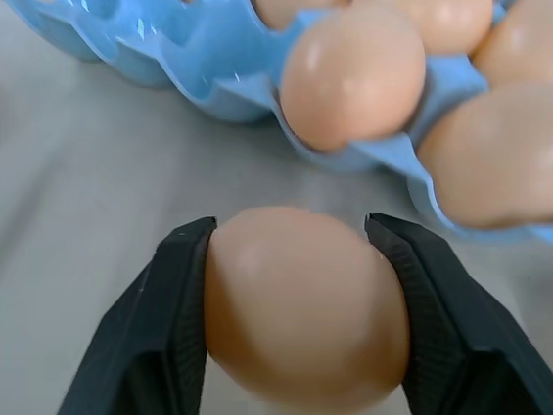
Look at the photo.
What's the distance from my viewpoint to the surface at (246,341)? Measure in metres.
Roughly 0.073 metres.
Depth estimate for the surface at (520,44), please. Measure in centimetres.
Roughly 13.5 centimetres.
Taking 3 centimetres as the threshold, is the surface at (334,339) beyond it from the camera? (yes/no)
Yes.
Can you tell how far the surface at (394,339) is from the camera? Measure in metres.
Roughly 0.071 metres.
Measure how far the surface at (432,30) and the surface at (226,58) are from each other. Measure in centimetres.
Roughly 8.2 centimetres.
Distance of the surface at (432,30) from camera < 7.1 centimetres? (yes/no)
No.
